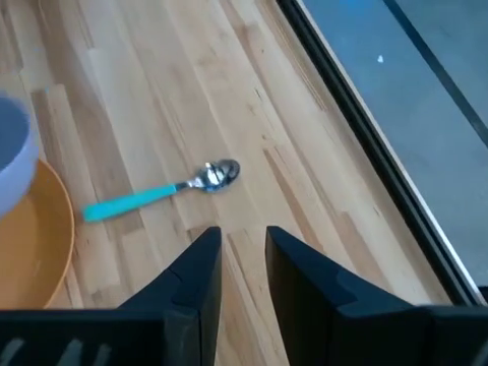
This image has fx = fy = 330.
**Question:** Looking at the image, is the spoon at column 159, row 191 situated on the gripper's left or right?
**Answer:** left

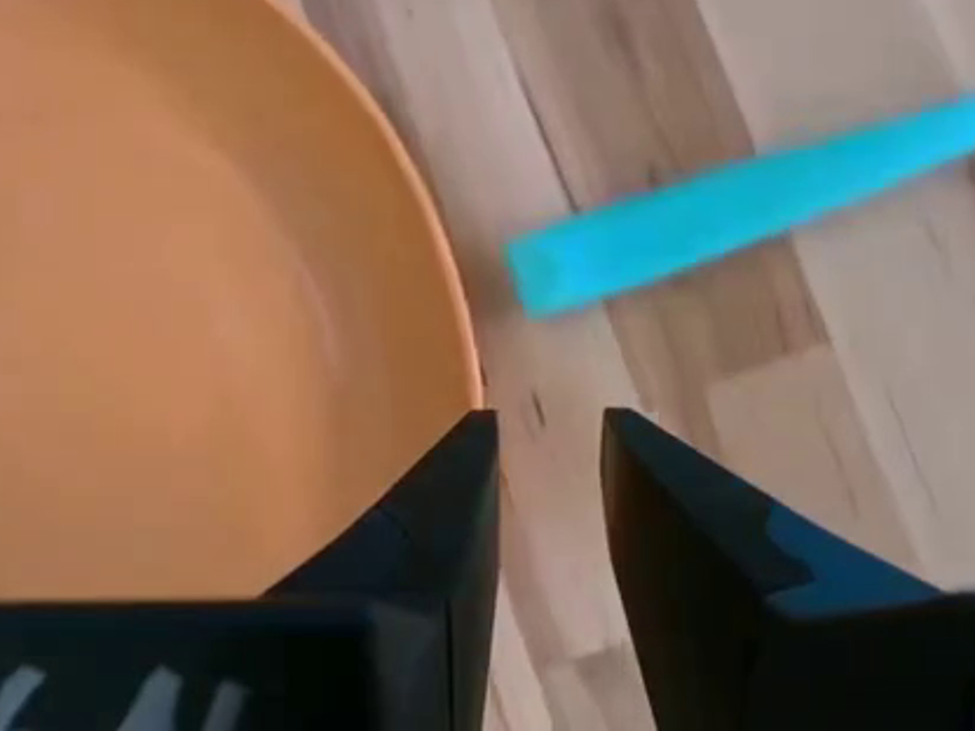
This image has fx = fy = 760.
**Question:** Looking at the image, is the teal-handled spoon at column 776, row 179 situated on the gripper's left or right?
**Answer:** right

